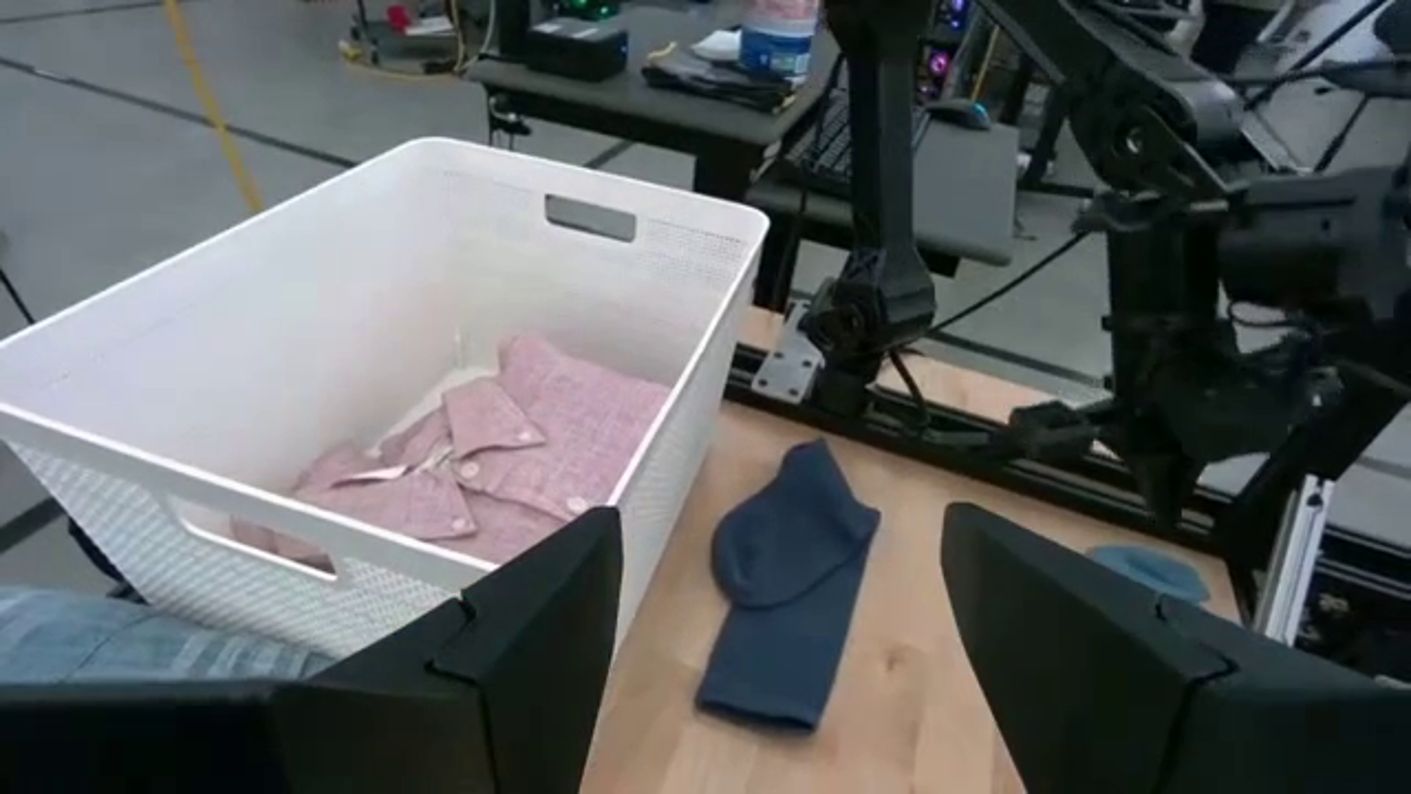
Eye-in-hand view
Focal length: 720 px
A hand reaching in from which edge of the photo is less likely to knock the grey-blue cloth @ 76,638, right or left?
Right
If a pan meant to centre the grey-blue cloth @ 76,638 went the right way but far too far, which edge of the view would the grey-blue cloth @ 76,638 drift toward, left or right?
Right
